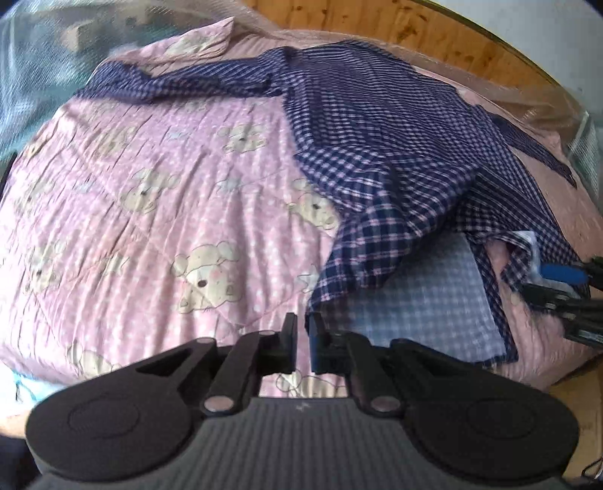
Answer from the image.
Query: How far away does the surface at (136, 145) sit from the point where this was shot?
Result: I'd estimate 27.6 cm.
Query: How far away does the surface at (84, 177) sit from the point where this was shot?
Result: I'd estimate 23.8 cm.
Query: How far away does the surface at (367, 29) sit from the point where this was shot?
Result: I'd estimate 54.4 cm.
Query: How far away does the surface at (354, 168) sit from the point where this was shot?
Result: I'd estimate 23.4 cm.
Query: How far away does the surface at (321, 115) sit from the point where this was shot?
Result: I'd estimate 32.6 cm.
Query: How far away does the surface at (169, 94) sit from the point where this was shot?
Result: I'd estimate 31.1 cm.
